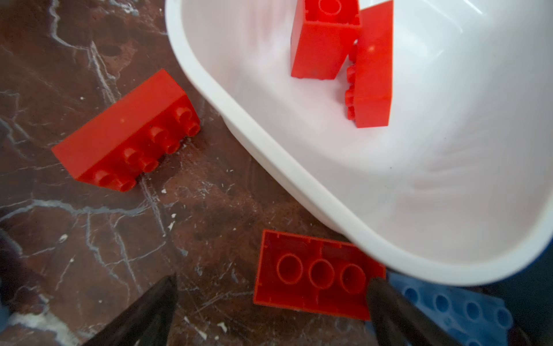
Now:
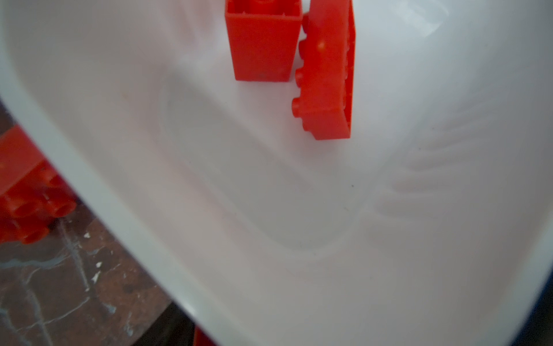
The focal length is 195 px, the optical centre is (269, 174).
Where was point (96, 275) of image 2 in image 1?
[171, 224]
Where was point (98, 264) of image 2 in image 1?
[173, 215]
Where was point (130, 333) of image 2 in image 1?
[199, 273]
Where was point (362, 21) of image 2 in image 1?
hidden
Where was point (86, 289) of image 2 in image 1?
[163, 235]
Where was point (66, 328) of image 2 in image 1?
[146, 266]
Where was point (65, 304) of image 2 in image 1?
[145, 246]
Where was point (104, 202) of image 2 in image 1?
[248, 125]
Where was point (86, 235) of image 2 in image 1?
[163, 191]
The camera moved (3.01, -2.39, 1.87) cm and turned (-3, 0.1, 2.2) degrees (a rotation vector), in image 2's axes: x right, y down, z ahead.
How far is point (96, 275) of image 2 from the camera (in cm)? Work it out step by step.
Same point in image 1: (171, 224)
Lens distortion: small, but non-square pixels can throw off triangulation
Estimated depth ≈ 9.8 cm
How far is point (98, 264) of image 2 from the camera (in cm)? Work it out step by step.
Same point in image 1: (173, 215)
Lens distortion: small, but non-square pixels can throw off triangulation
Estimated depth ≈ 9.9 cm
